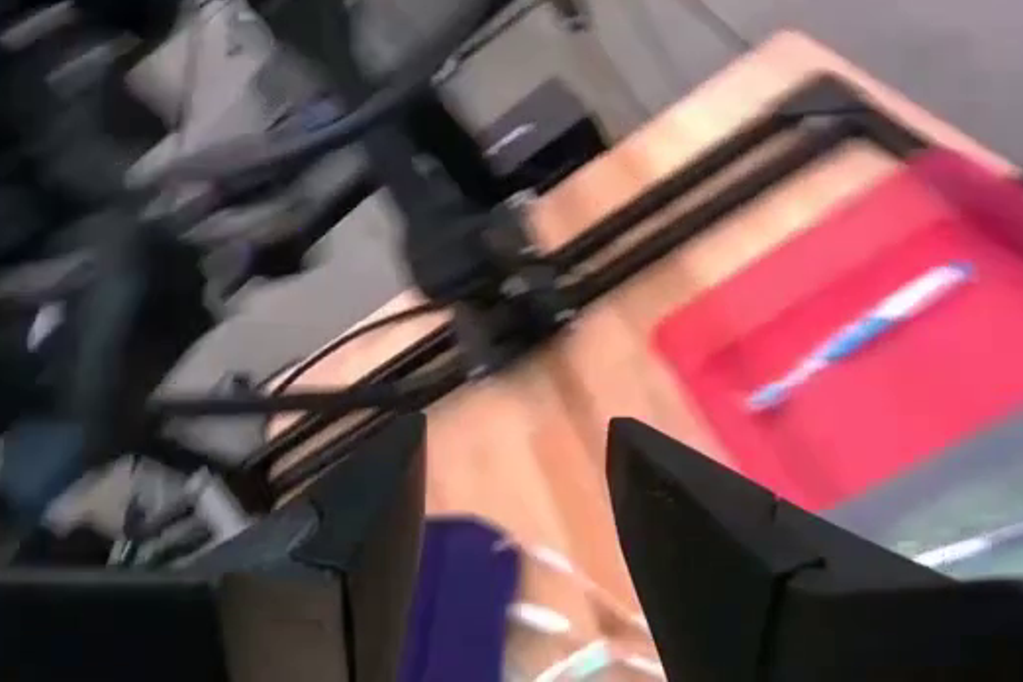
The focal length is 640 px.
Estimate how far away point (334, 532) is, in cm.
6.5
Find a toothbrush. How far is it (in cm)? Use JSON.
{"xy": [914, 298], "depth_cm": 47.2}
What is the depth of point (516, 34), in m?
2.592
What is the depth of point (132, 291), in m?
0.193
